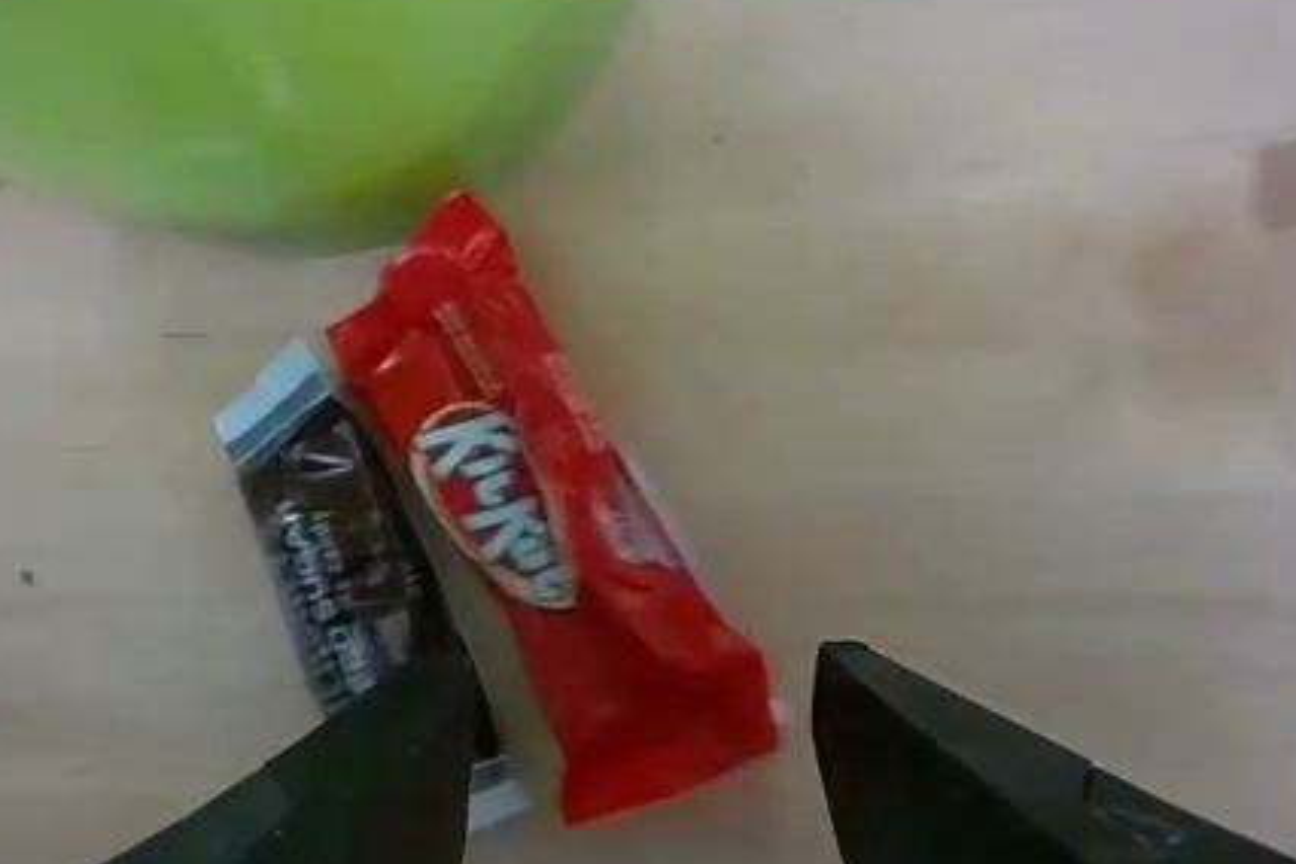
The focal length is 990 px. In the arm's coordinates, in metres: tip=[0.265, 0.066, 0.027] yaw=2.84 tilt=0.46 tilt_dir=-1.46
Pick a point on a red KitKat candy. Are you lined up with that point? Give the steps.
Red KitKat candy: at (546, 549)
Spot straight below the gripper: (665, 666)
Gap right in the picture ≈ -0.017 m
Gap up in the picture ≈ 0.017 m
Picture right, in the arm's axes = (cos(yaw), sin(yaw)) = (cos(2.84), sin(2.84)) = (-0.955, 0.297)
Picture up, in the arm's axes = (-sin(yaw), cos(yaw)) = (-0.297, -0.955)
Move = gap right × picture right + gap up × picture up = -0.017 × (-0.955, 0.297) + 0.017 × (-0.297, -0.955) = (0.011, -0.021) m
Target = tip + move = (0.265, 0.066) + (0.011, -0.021) = (0.276, 0.045) m
Length of the move = √(0.011² + (-0.021)²) = 0.024 m
Lined up (within 0.02 m)? 0.024 ≥ 0.02, so no
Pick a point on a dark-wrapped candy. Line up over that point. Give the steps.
Dark-wrapped candy: at (336, 564)
Spot straight below the gripper: (665, 666)
Gap right in the picture ≈ -0.052 m
Gap up in the picture ≈ 0.014 m
Picture right, in the arm's axes = (cos(yaw), sin(yaw)) = (cos(2.84), sin(2.84)) = (-0.955, 0.297)
Picture up, in the arm's axes = (-sin(yaw), cos(yaw)) = (-0.297, -0.955)
Move = gap right × picture right + gap up × picture up = -0.052 × (-0.955, 0.297) + 0.014 × (-0.297, -0.955) = (0.046, -0.029) m
Target = tip + move = (0.265, 0.066) + (0.046, -0.029) = (0.311, 0.037) m
Length of the move = √(0.046² + (-0.029)²) = 0.054 m
Lined up before the move (within 0.02 m)? 0.054 ≥ 0.02, so no
